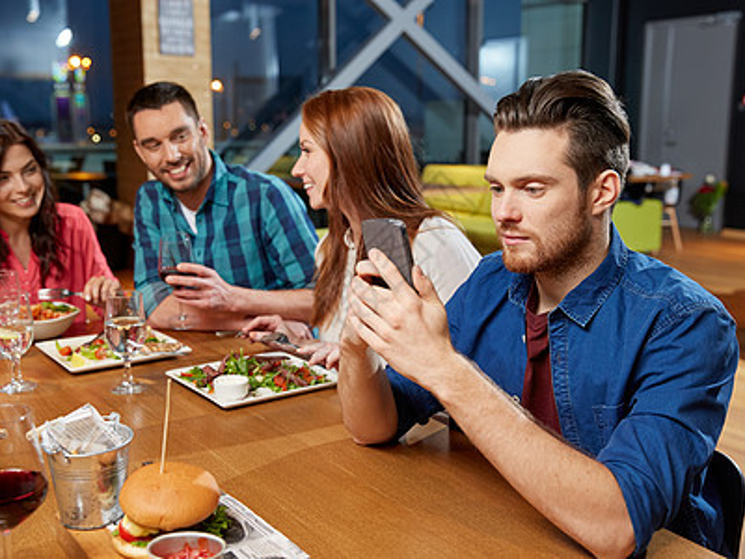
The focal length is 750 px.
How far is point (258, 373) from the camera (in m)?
1.60
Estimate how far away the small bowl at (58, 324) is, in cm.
209.4
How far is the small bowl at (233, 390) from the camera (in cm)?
153.1
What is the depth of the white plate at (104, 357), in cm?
187.7
